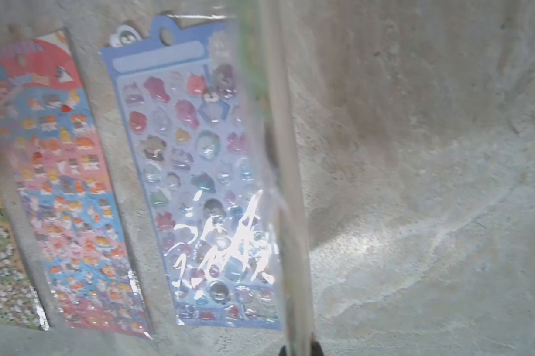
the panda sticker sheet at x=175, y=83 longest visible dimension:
20.1 cm.
